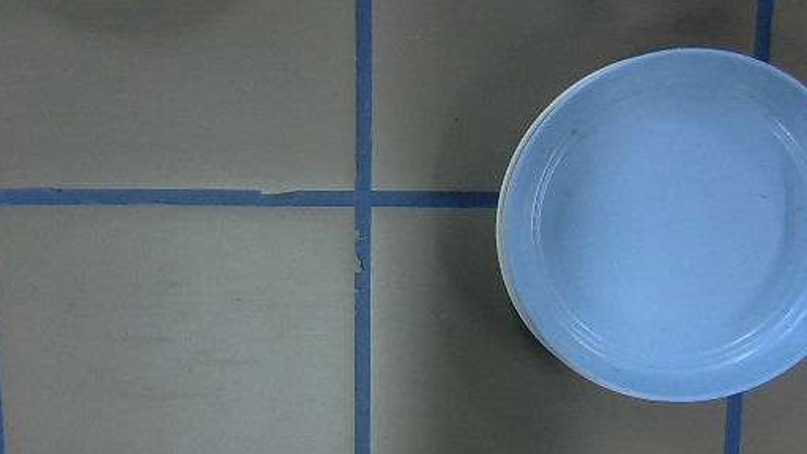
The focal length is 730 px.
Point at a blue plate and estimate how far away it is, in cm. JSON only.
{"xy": [683, 216], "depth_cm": 45.1}
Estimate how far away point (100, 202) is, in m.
0.46
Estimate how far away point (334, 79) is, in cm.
45.2
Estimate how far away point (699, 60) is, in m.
0.41
